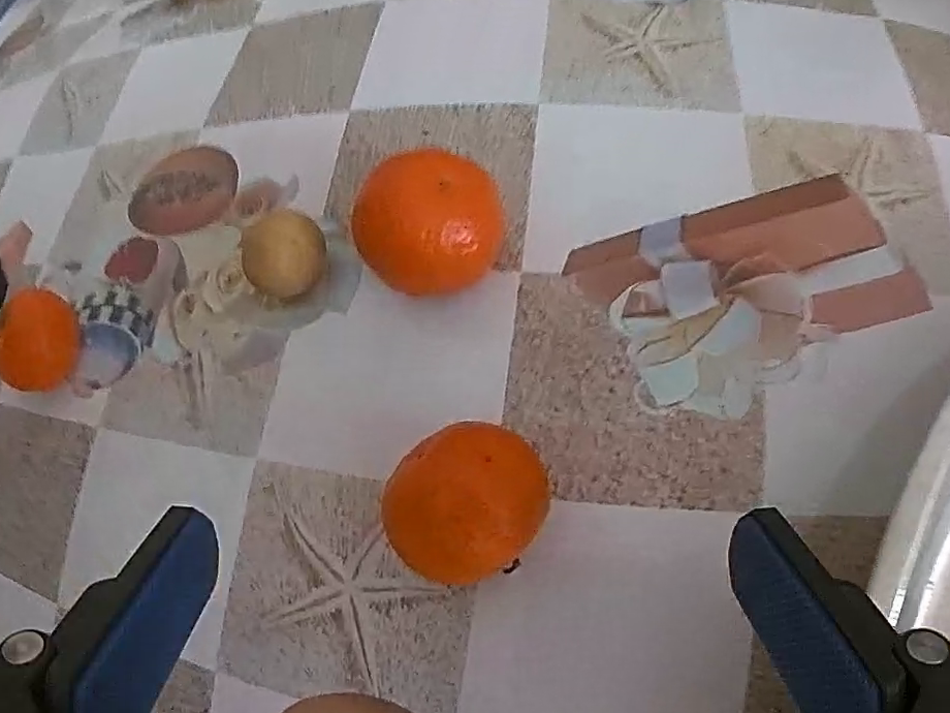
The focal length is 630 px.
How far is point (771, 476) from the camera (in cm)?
13.8
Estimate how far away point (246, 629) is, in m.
0.147
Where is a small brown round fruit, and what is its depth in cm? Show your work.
Pixel: (285, 247)
Edge pixels: (283, 210), (283, 300)
Size in the image = 300 - 210 = 90 px
Real size ≈ 2.6 cm
Distance = focal length · real size / size in the image = 630 · 2.6 / 90 = 18.2 cm
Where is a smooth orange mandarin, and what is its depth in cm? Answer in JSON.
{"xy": [463, 503], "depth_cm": 12.0}
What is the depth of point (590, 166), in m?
0.182
